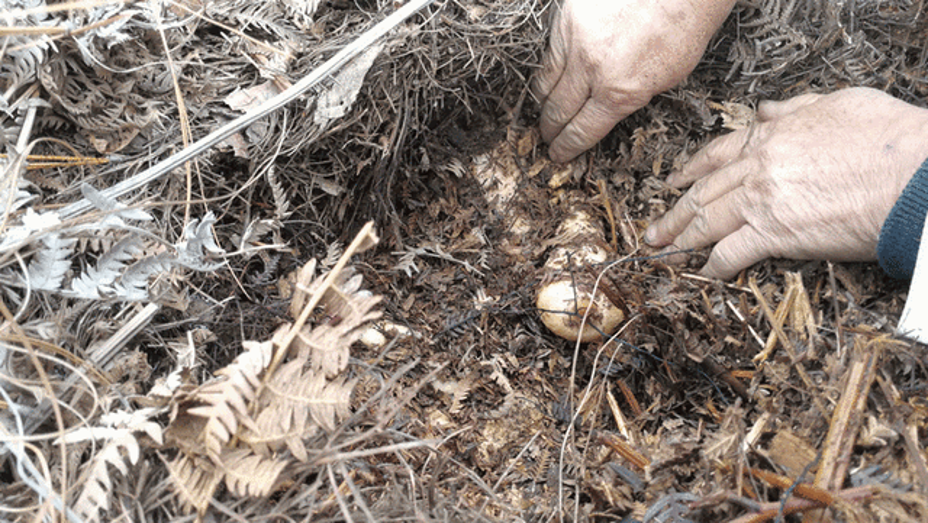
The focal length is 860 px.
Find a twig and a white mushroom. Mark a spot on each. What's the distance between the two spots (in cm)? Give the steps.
Twig: at (848, 416), depth ≈ 45.8 cm
White mushroom: at (577, 284), depth ≈ 60.5 cm
Gap across the image ≈ 14.2 cm
Depth gap = 60.5 - 45.8 = 14.7 cm
Distance = √(gap across the image² + depth gap²) = √(14.2² + 14.7²) = 20.4 cm
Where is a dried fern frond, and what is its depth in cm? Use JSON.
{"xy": [274, 393], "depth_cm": 42.1}
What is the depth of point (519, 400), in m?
0.592
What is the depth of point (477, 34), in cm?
60.7
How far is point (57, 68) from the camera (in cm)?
51.6
